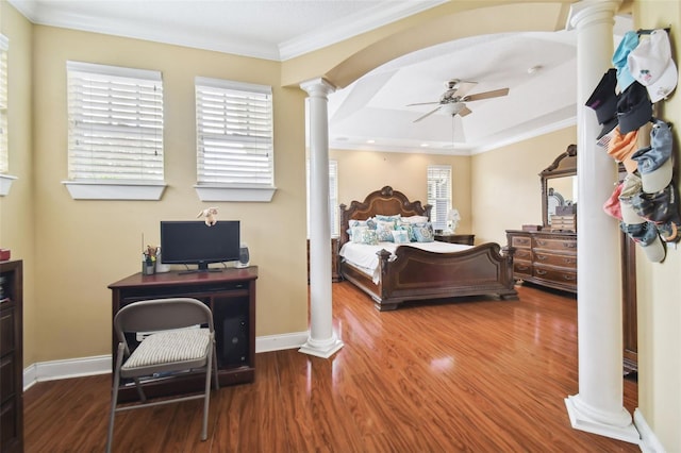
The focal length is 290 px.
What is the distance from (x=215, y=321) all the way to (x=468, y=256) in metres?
3.27

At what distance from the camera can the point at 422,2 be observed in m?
1.94

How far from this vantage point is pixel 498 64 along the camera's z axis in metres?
3.28

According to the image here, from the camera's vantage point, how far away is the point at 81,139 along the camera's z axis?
7.01 feet

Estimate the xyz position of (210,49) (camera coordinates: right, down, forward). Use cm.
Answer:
(-108, -147, 239)

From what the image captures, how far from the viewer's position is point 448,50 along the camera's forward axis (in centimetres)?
266

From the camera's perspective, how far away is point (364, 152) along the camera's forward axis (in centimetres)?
604

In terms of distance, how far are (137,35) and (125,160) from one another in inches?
38.1

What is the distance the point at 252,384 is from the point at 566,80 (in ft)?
15.9

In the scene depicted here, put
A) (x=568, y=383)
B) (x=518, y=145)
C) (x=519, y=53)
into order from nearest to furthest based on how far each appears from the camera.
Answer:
(x=568, y=383), (x=519, y=53), (x=518, y=145)

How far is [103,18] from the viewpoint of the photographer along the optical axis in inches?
82.9

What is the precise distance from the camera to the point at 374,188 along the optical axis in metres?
6.05

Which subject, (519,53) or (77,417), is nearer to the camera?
(77,417)

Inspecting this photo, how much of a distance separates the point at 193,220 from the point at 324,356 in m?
1.57

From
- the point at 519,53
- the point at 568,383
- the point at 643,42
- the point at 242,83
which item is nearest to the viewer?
the point at 643,42

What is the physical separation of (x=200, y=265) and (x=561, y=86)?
187 inches

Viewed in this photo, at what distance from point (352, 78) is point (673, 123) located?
2.10 metres

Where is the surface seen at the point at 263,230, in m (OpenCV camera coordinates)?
(-0.68, 0.03, 2.55)

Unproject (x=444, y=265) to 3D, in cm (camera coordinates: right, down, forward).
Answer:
(140, 52, 389)

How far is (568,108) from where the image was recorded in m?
4.20

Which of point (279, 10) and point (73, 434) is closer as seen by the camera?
point (73, 434)

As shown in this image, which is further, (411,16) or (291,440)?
(411,16)

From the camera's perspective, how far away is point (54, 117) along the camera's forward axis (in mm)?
2084
